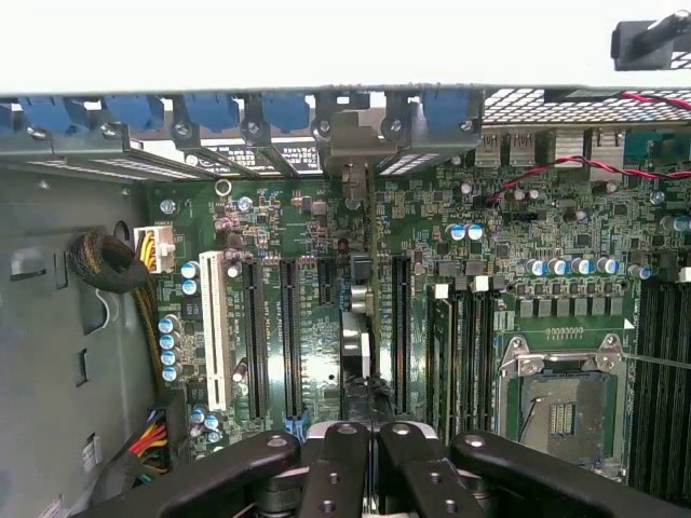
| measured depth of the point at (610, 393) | 24.7 cm |
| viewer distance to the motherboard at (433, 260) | 23.6 cm |
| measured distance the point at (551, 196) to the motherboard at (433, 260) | 7.4 cm |
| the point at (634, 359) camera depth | 24.6 cm |
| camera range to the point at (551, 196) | 23.4 cm |
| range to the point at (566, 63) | 8.1 cm |
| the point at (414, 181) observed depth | 23.1 cm |
